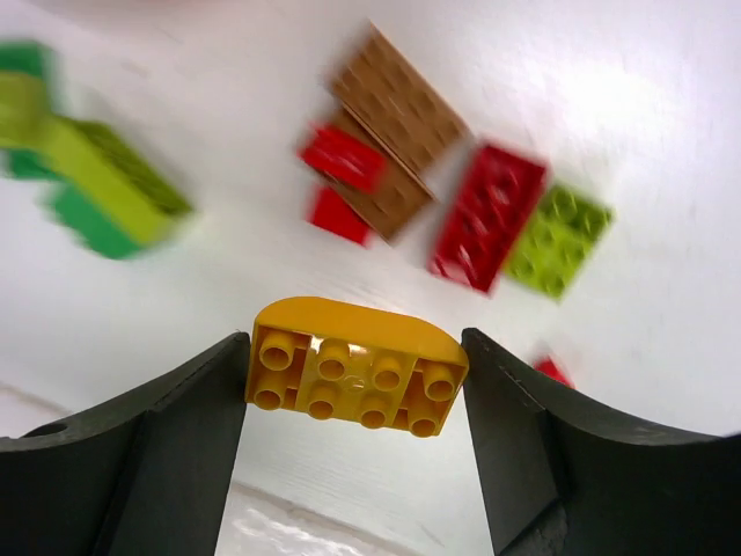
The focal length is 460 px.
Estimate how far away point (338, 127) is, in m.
0.209
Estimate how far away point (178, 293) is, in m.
0.251
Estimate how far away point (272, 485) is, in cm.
28.2
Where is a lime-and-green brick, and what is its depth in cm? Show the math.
Location: (564, 228)
Opposite edges: (531, 287), (583, 197)
Size in the image = √((583 − 531)² + (287 − 197)²) = 104 px
True size ≈ 4.6 cm
Depth = focal length × true size ÷ size in the image = 460 × 4.6 ÷ 104 = 20.3 cm
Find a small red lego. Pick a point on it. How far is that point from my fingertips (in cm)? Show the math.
Where the fingertips would meet: at (356, 340), depth ≈ 14.9 cm
Small red lego: at (503, 188), depth ≈ 20.1 cm
Forward = object depth − fingertip depth = 20.1 − 14.9 = 5.2 cm
Right of the fingertips ≈ 6.2 cm
Down from the fingertips ≈ -6.0 cm
Total distance = √(forward² + right² + down²) = √(5.2² + 6.2² + (-6.0)²) = 10.1 cm
